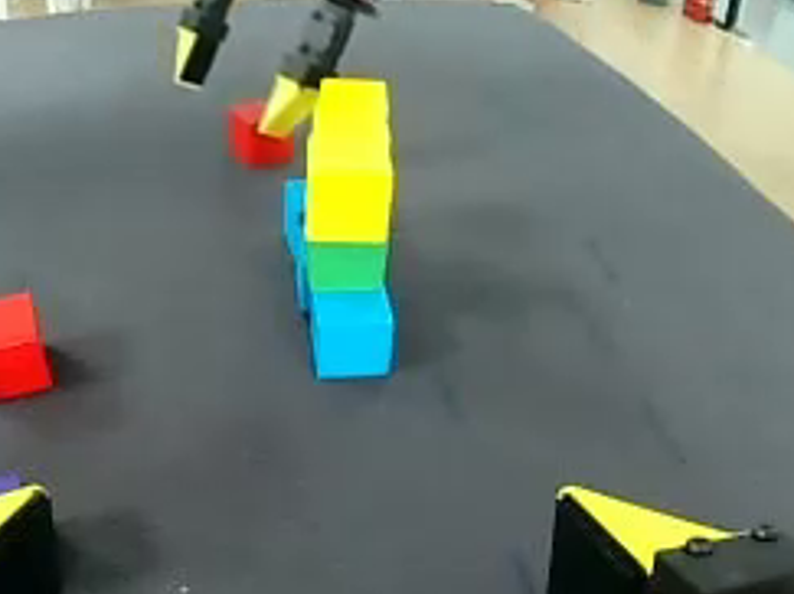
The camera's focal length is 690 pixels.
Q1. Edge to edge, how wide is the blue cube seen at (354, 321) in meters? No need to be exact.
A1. 0.03 m

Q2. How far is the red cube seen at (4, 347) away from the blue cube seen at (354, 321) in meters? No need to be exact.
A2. 0.14 m

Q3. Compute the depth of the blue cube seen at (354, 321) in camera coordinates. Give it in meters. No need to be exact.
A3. 0.27 m

